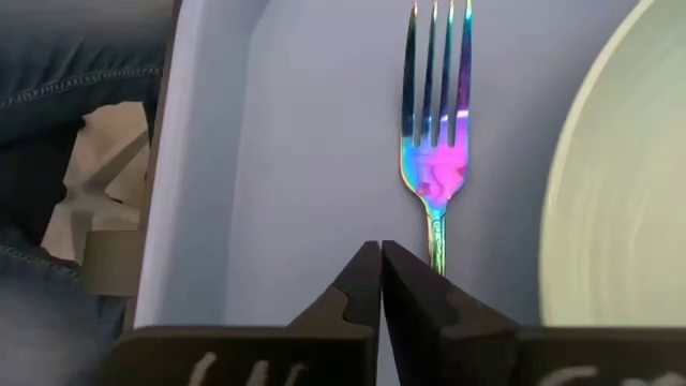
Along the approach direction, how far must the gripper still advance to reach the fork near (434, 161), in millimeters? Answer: Approximately 29 mm.
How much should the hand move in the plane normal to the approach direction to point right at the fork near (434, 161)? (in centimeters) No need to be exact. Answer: You'd move 2 cm to the right and 2 cm up.
